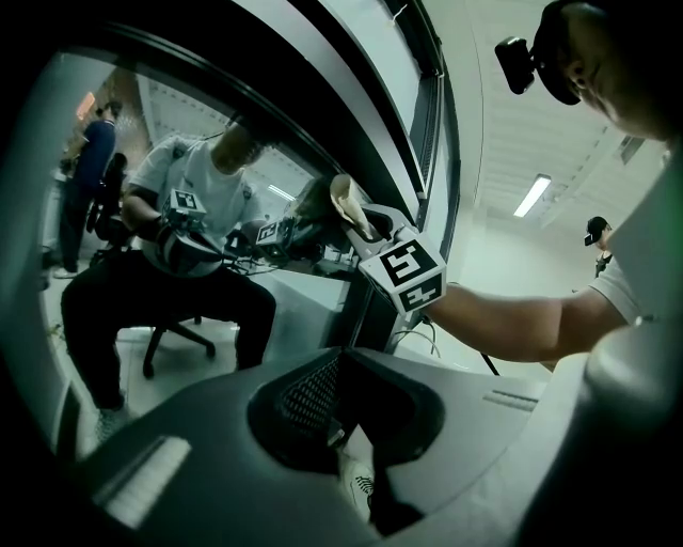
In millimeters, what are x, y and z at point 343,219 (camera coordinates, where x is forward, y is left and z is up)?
(275, -3, 90)

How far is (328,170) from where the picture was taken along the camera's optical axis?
11.57 inches

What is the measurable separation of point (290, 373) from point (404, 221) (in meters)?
0.244

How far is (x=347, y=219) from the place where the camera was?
0.252 meters

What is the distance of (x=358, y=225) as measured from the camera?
0.879ft

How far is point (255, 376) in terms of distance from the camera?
0.062m

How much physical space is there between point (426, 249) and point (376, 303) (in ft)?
1.162

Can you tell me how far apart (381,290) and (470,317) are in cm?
16.4

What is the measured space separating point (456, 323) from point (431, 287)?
119 millimetres

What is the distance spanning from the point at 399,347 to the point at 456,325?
268 millimetres

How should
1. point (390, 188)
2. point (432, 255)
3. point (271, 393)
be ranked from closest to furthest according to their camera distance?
point (271, 393), point (432, 255), point (390, 188)

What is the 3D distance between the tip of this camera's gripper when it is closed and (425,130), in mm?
684

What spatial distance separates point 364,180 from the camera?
0.977ft

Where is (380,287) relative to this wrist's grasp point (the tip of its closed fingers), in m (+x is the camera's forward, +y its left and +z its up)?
(0.075, -0.038, 0.034)

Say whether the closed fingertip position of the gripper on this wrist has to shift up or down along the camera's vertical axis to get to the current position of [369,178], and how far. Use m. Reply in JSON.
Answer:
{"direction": "up", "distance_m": 0.234}

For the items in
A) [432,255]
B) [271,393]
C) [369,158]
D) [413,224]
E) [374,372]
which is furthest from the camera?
[413,224]

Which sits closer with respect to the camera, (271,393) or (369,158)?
(271,393)

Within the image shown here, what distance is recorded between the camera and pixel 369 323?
0.505 meters

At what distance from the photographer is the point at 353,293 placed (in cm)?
54.4

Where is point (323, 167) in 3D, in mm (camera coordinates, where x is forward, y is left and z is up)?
(286, 35, 206)

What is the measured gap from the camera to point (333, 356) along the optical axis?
9.3cm

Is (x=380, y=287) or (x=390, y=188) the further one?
(x=390, y=188)

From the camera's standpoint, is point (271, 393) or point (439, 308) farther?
point (439, 308)

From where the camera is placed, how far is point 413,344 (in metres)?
0.479

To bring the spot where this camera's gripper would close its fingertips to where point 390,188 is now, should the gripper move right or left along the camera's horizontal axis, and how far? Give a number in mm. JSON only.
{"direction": "right", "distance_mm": 91}

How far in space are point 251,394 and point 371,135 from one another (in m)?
0.288

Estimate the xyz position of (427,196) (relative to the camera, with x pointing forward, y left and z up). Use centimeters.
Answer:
(44.0, -26.7, 23.3)
